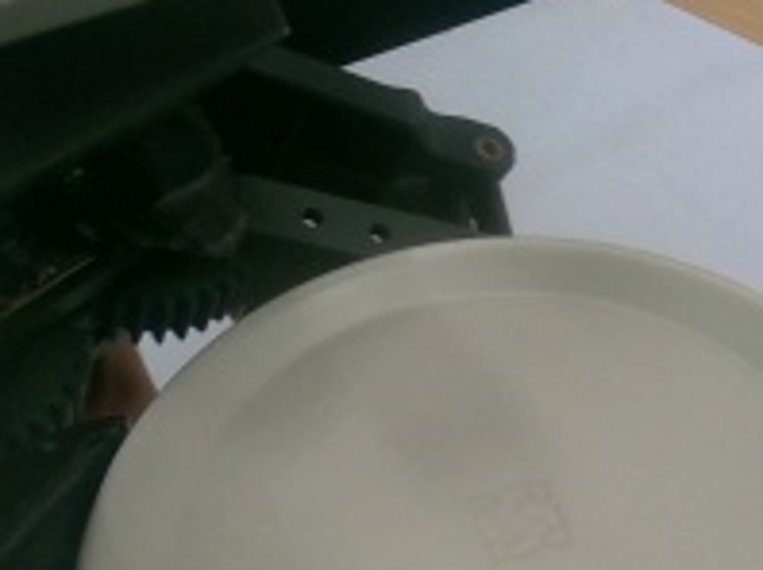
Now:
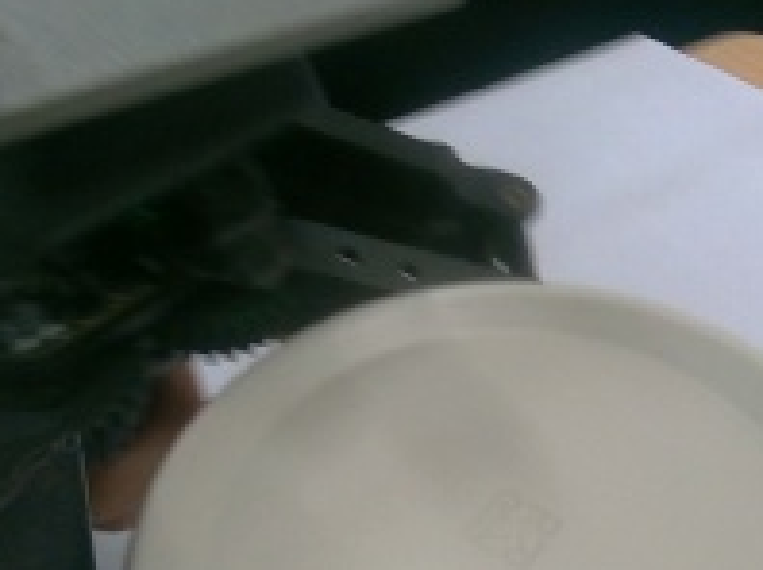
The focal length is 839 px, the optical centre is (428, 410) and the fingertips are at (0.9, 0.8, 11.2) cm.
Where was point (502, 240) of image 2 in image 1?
[475, 197]
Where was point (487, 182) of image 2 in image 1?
[459, 133]
